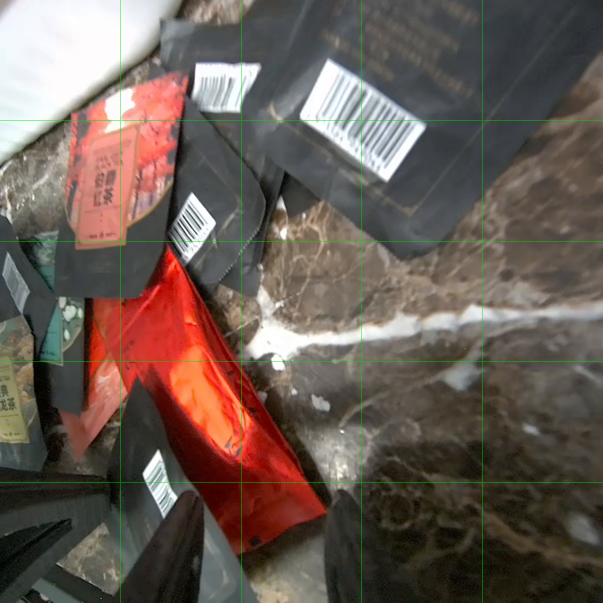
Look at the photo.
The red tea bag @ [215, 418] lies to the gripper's left.
